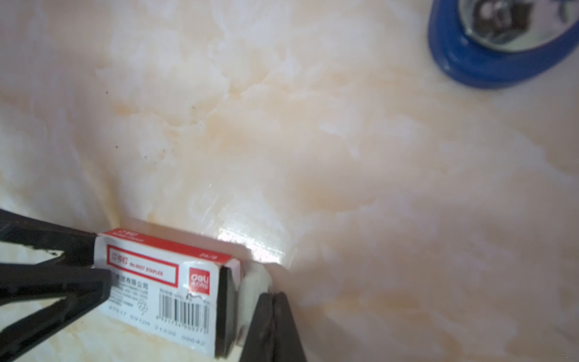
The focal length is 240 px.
(1) How far into the scene is point (5, 222), counting from the camera? Reply in plain English.
Solution: Roughly 89mm.
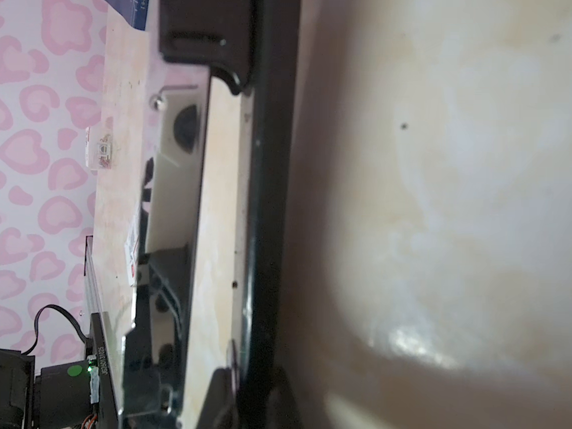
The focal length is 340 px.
(2) How far into the scene is point (205, 45), counting from the camera? Reply in plain English.
Solution: Roughly 74mm.
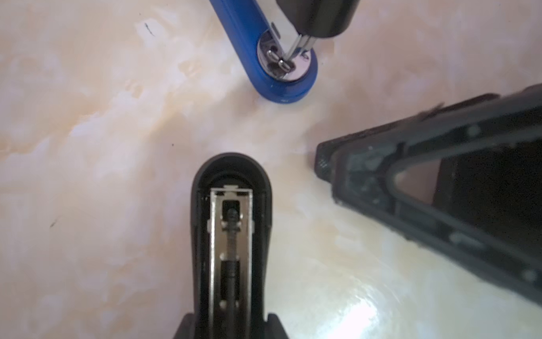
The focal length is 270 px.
(3) How far into the scene is point (487, 45), counting from the camera? Reply in plain English.
Solution: Roughly 193mm.
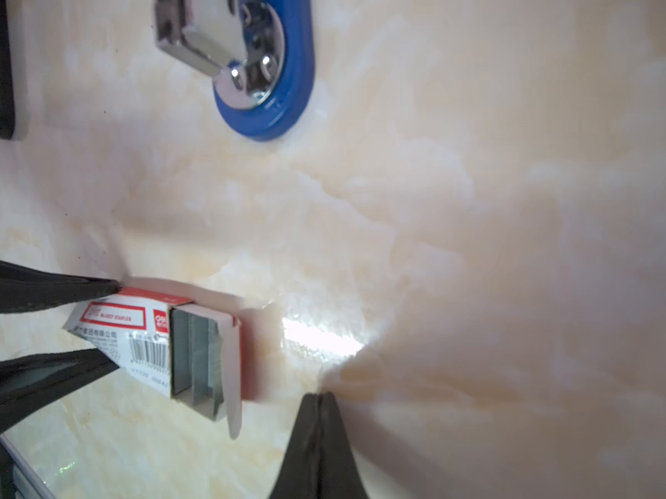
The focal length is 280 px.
(4) How far into the scene is point (595, 427), counting from the camera? Reply in plain English.
Solution: Roughly 68mm.
